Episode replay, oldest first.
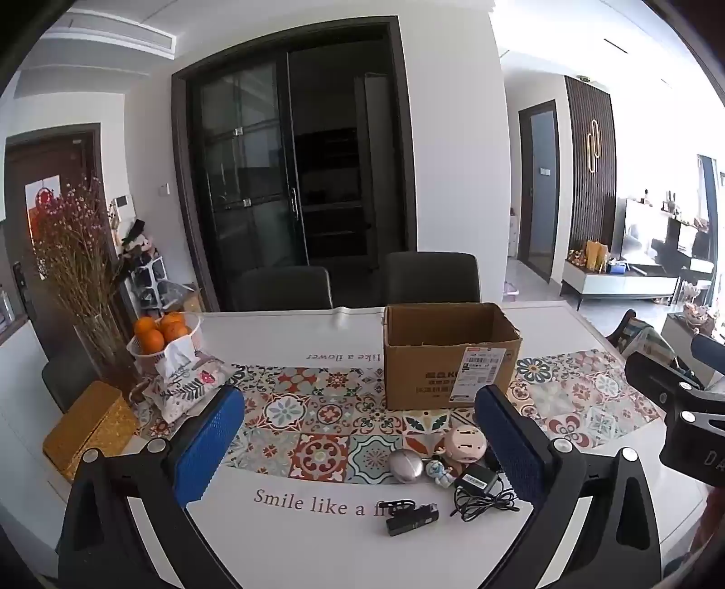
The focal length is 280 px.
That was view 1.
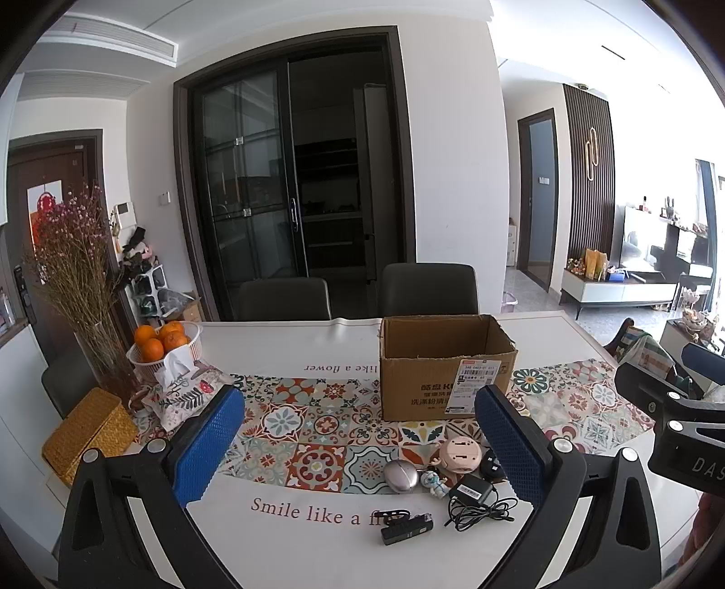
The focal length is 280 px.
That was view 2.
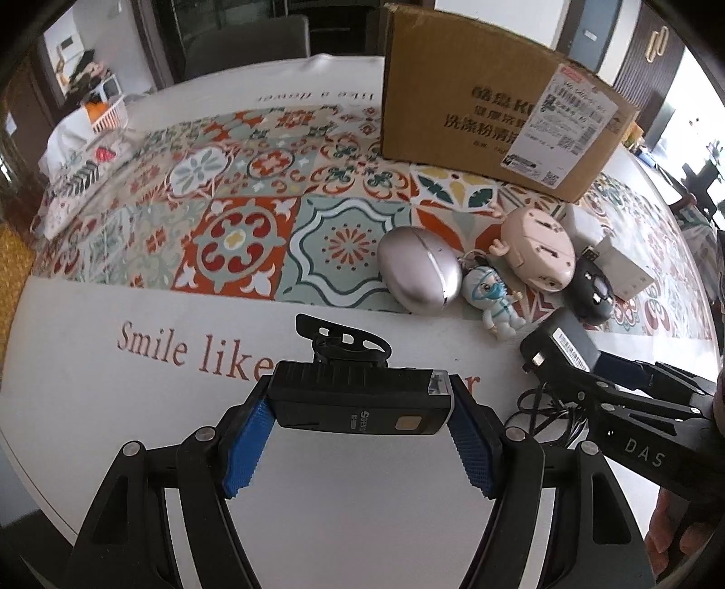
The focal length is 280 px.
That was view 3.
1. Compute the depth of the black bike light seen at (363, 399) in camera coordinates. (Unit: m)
About 0.096 meters.
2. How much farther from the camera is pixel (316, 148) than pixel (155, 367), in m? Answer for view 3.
About 0.093 meters.
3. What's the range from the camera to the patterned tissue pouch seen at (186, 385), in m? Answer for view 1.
About 0.514 meters.
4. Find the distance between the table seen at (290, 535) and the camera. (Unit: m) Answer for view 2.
About 0.296 meters.
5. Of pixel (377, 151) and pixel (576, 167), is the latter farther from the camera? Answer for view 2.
Yes.
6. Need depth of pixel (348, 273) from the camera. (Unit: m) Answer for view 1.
About 3.230 meters.
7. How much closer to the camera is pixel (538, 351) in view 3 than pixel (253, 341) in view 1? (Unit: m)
0.619 meters.
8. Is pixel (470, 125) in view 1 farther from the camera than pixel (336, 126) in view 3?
Yes.
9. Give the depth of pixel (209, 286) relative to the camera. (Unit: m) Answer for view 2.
About 1.914 meters.
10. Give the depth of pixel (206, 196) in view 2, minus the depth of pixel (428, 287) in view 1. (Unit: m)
0.638 meters.
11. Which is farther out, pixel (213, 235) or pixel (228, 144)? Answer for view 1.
Pixel (213, 235).
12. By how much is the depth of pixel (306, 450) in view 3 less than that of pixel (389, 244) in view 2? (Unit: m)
1.668 meters.
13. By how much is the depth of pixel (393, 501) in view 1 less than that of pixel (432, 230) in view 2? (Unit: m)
1.239 meters.
